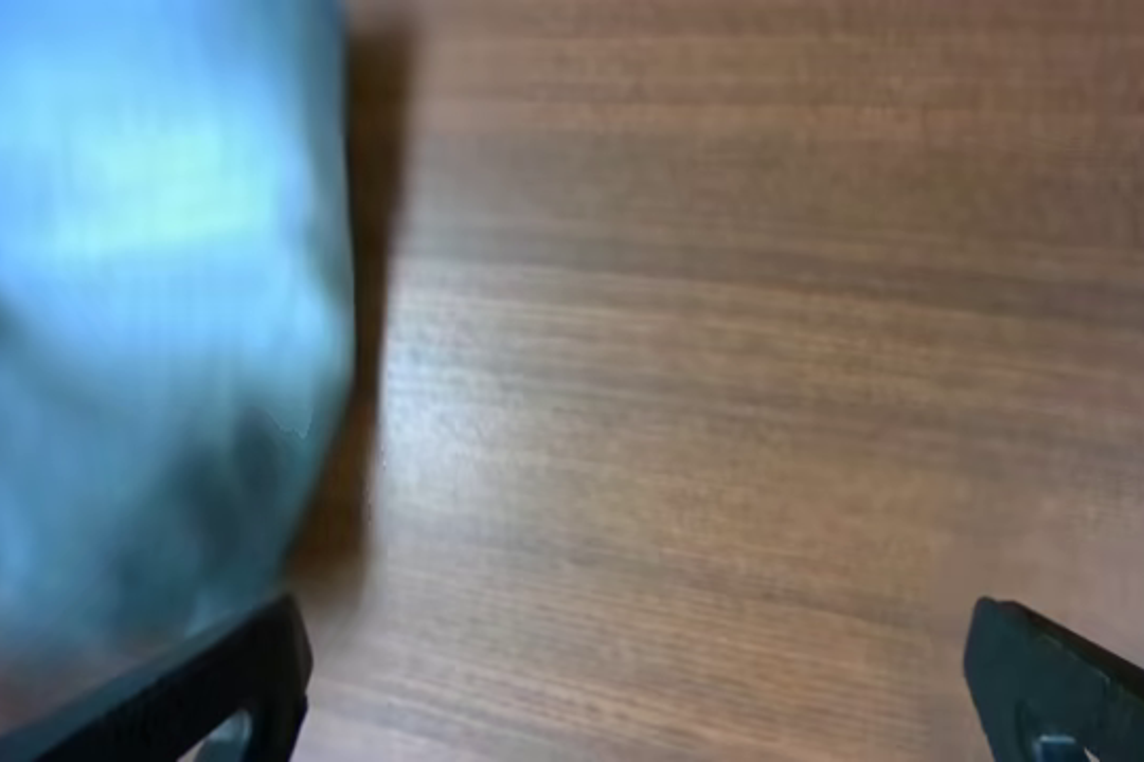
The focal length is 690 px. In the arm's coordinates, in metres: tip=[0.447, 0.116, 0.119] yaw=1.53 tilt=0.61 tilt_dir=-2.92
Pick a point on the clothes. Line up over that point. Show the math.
Clothes: at (130, 318)
Spot straight below the gripper: (728, 549)
Error right in the picture: about -0.240 m
Error up in the picture: about 0.086 m
Picture right, in the arm's axes = (cos(yaw), sin(yaw)) = (cos(1.53), sin(1.53)) = (0.041, 0.999)
Picture up, in the arm's axes = (-sin(yaw), cos(yaw)) = (-0.999, 0.041)
Move = error right * picture right + error up * picture up = -0.240 * (0.041, 0.999) + 0.086 * (-0.999, 0.041) = (-0.096, -0.236) m
New position = tip + move = (0.447, 0.116) + (-0.096, -0.236) = (0.351, -0.120) m
Length of the move = sqrt((-0.096)^2 + (-0.236)^2) = 0.255 m
Already lined up (within 0.02 m)? 0.255 >= 0.02, so no
